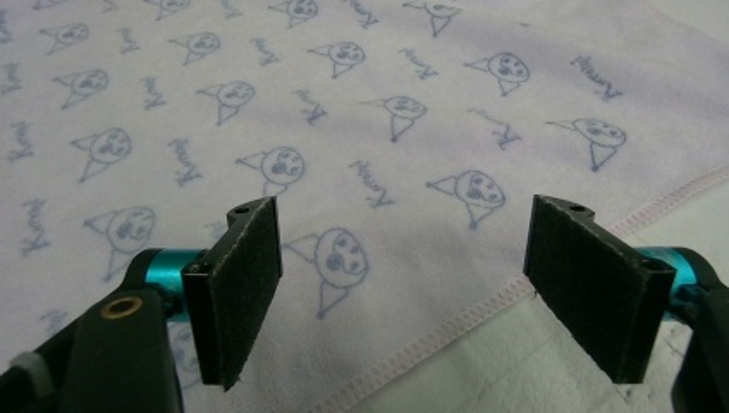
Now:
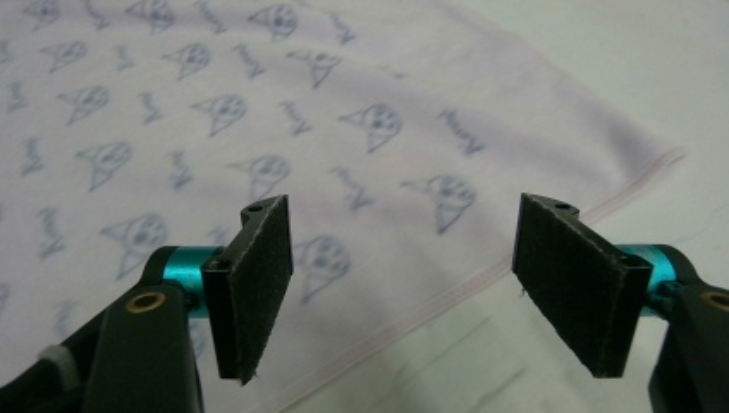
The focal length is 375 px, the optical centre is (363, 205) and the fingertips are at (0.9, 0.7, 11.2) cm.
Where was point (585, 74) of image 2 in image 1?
[714, 29]
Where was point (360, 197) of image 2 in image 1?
[507, 133]
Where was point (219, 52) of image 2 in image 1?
[327, 3]
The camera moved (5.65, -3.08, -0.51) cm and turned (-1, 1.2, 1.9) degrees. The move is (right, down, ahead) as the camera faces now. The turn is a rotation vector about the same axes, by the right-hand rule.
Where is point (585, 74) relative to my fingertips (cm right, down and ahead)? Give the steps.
Match in image 1: (714, 29)
Lens distortion: small
With the camera's turn undone = (714, 29) rotated by (1, -1.2, -1.9) degrees = (696, 13)
Disparity in x = 696 - 585 = 111 px
Pixels from centre = 696 - 363 = 333 px
Depth = (focal length * move right - pixels from centre * move ahead) / disparity = (375 * 5.65 - 333 * (-0.51)) / 111 = (2118.75 - (-169.83)) / 111 = 2288.58 / 111 = 20.6 cm
Right of the camera = (x - centre x) * depth / focal length = (585 - 363) * 20.6 / 375 = 12.2 cm
Down from the camera = (y - centre y) * depth / focal length = (74 - 205) * 20.6 / 375 = -7.2 cm
From the fingertips = (right, down, depth) - fingertips = (12.2, -7.2, 20.6) - (0.9, 0.7, 11.2) = (11.3, -7.9, 9.4) cm
If I closed now, would that point be between the fingertips? no
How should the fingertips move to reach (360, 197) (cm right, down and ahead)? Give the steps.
Match in image 1: (507, 133)
Lens distortion: small
With the camera's turn undone = (507, 133) rotated by (1, -1.2, -1.9) degrees = (496, 122)
Disparity in x = 496 - 360 = 136 px
Pixels from centre = 496 - 363 = 133 px
Depth = (focal length * move right - pixels from centre * move ahead) / disparity = (375 * 5.65 - 133 * (-0.51)) / 136 = (2118.75 - (-67.83)) / 136 = 2186.58 / 136 = 16.1 cm
Right of the camera = (x - centre x) * depth / focal length = (360 - 363) * 16.1 / 375 = -0.1 cm
Down from the camera = (y - centre y) * depth / focal length = (197 - 205) * 16.1 / 375 = -0.3 cm
From the fingertips = (right, down, depth) - fingertips = (-0.1, -0.3, 16.1) - (0.9, 0.7, 11.2) = (-1.0, -1.0, 4.9) cm
If I closed now, would that point be between the fingertips? no
